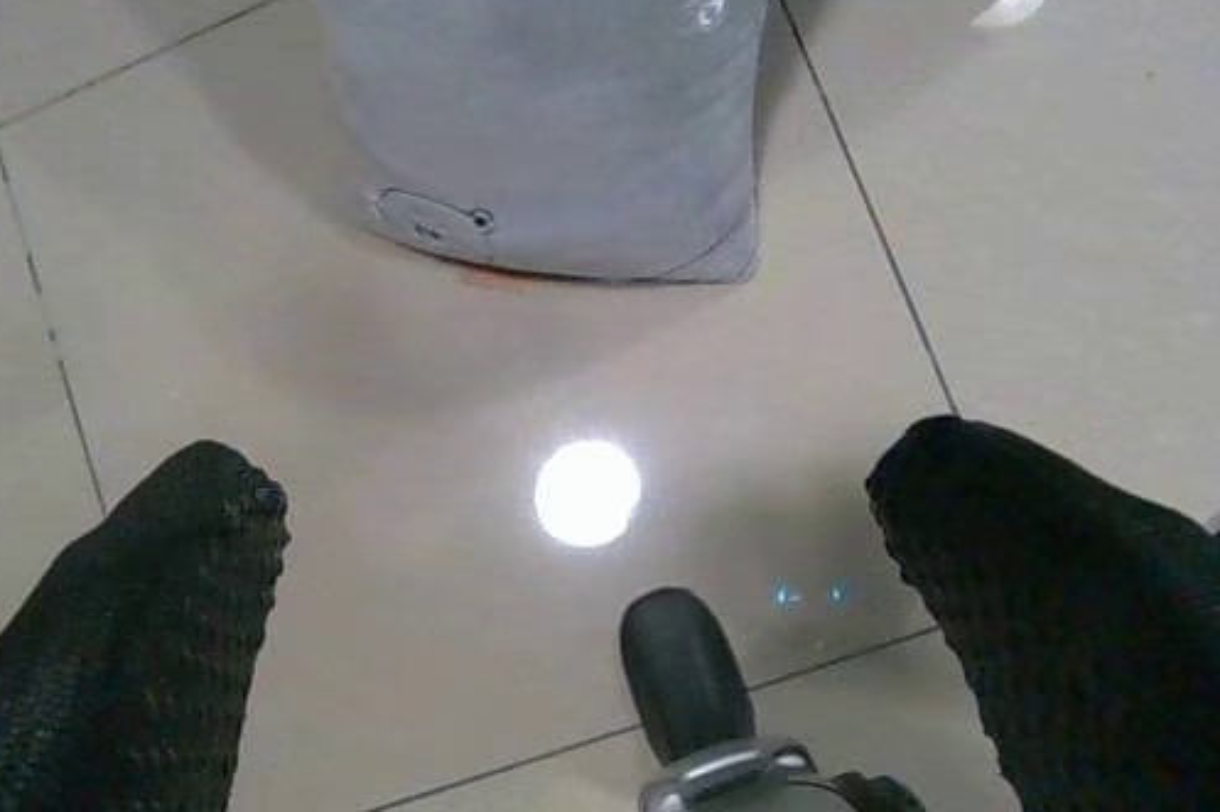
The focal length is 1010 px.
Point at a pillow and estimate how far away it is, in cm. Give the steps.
Location: (538, 52)
Endpoints: (332, 57), (759, 57)
Size in the image = 759 - 332 = 427 px
True size ~ 22.7 cm
Distance = focal length * true size / size in the image = 1010 * 22.7 / 427 = 53.7 cm
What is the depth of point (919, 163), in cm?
64.7
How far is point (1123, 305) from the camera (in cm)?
62.3
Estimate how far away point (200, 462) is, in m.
0.098
